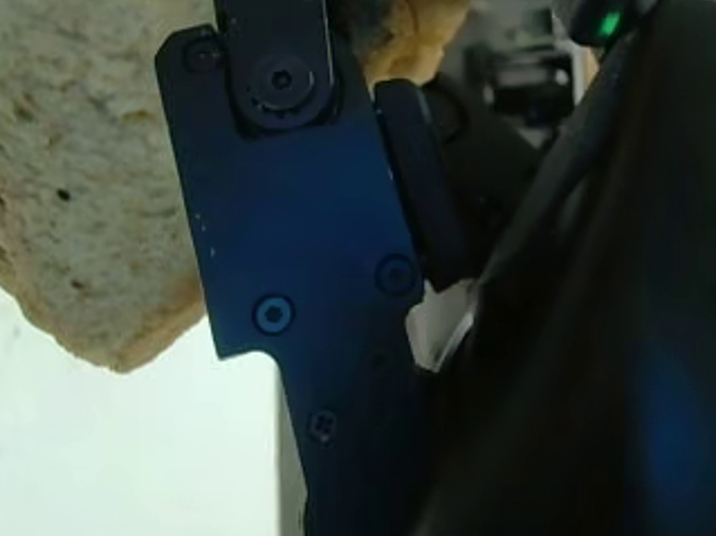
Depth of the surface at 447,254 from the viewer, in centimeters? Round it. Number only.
8
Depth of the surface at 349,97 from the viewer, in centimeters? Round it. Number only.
8
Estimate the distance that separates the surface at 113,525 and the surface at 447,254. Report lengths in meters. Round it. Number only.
0.48
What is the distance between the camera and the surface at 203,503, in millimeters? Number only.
576
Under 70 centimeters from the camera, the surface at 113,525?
yes
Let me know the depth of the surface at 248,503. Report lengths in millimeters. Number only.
631
